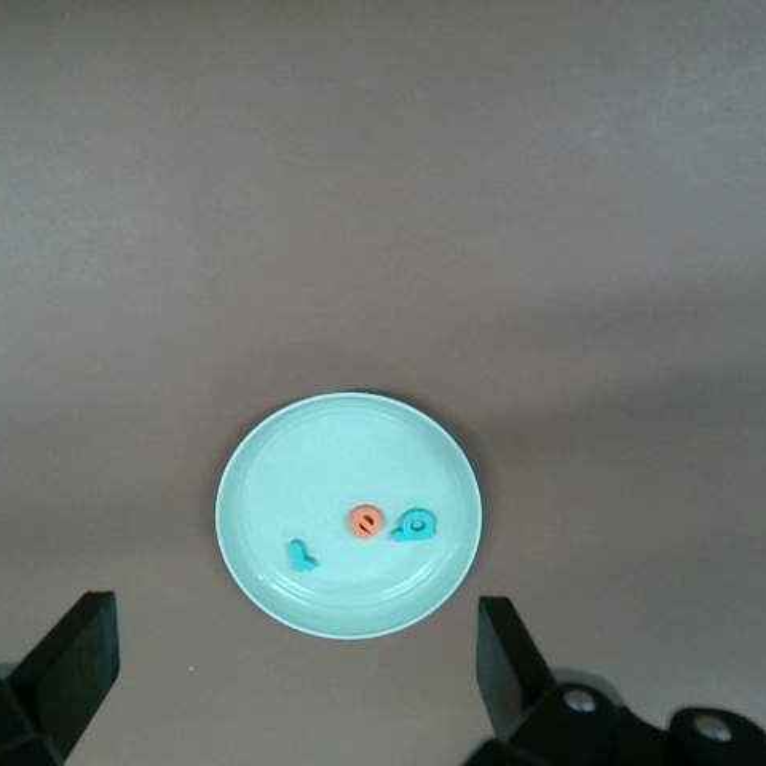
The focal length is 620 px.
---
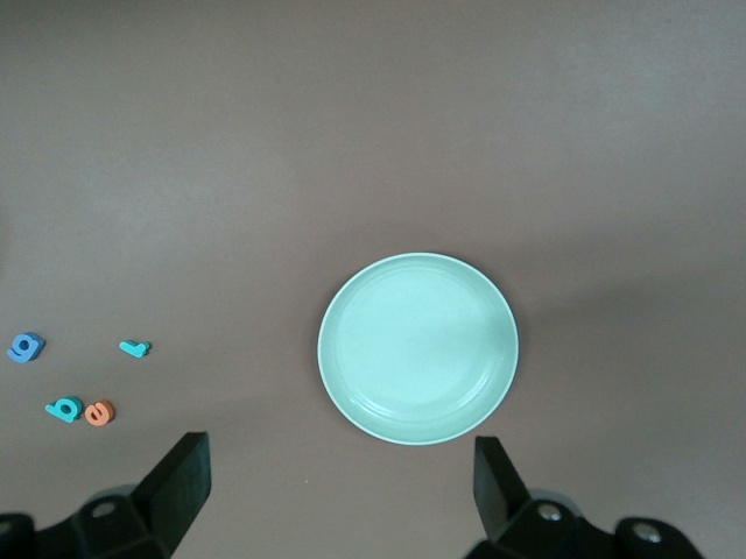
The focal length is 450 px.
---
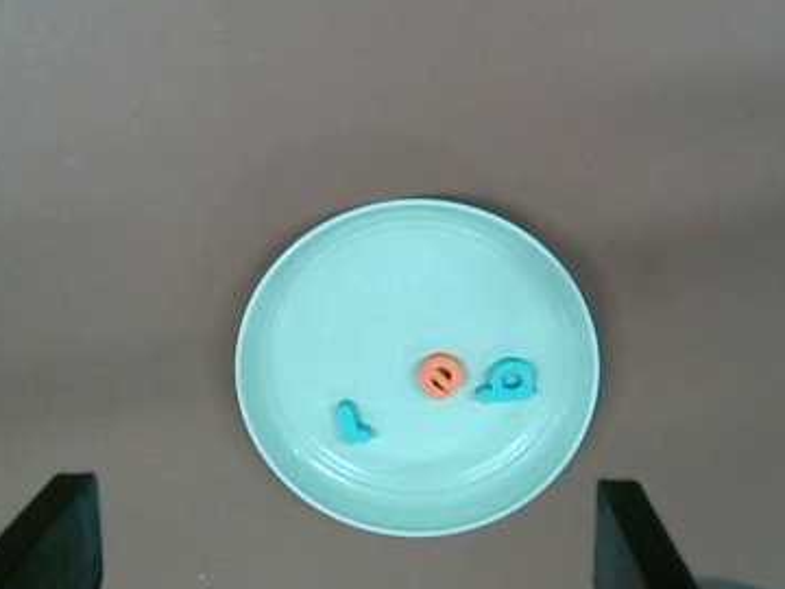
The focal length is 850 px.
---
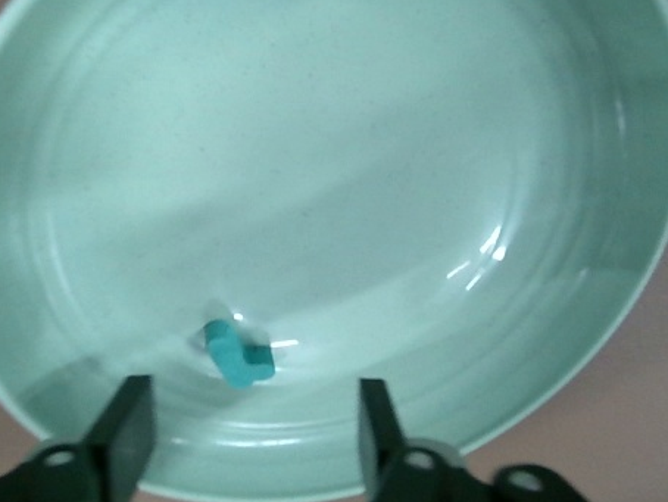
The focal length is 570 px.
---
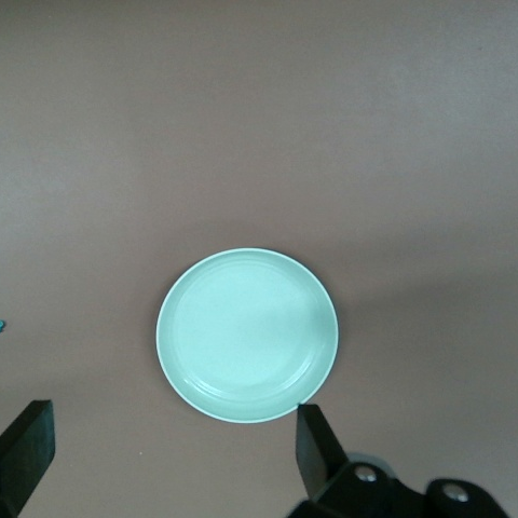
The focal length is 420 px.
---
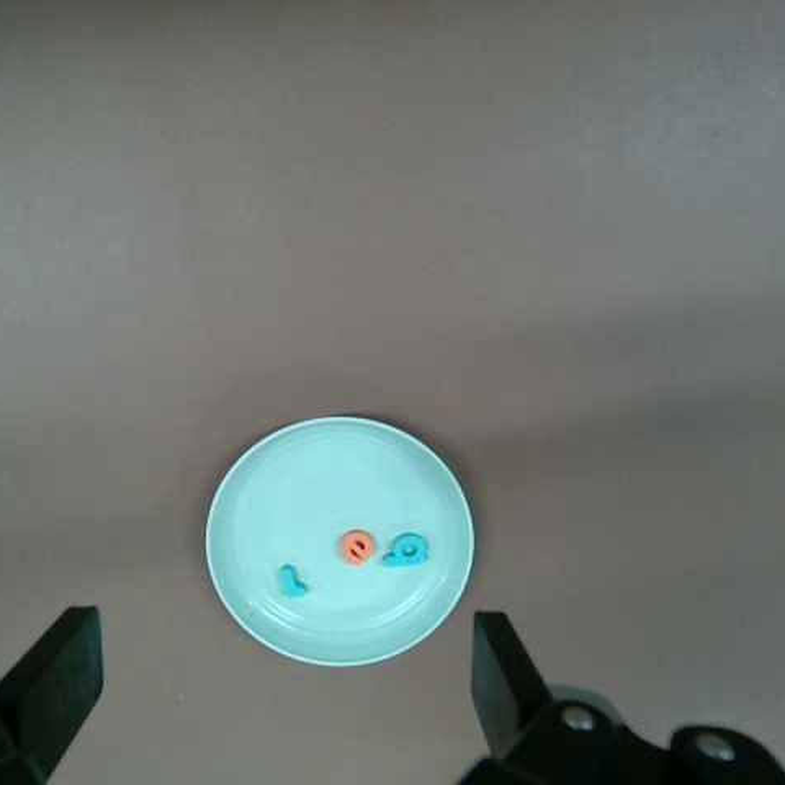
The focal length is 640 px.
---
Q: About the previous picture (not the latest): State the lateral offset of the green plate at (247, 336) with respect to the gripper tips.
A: right 60 millimetres
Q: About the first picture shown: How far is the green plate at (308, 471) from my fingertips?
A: 307 millimetres
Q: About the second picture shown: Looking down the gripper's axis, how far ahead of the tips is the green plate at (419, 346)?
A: 297 millimetres
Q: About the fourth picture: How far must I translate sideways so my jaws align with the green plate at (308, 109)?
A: right 14 millimetres
